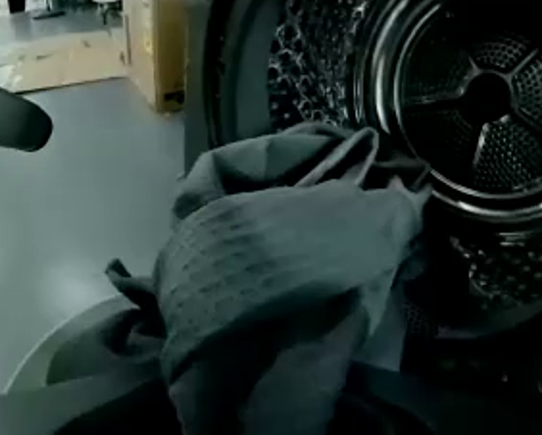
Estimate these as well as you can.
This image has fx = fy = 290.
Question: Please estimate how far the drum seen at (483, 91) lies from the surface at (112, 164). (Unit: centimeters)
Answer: 101.3 centimeters

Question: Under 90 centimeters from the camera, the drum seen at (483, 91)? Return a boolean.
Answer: true

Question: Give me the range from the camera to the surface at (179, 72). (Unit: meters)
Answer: 1.050 meters

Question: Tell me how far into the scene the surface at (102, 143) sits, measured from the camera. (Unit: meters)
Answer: 0.919 meters

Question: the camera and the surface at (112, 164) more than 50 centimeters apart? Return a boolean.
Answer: true

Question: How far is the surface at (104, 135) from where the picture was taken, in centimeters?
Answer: 95.3 centimeters

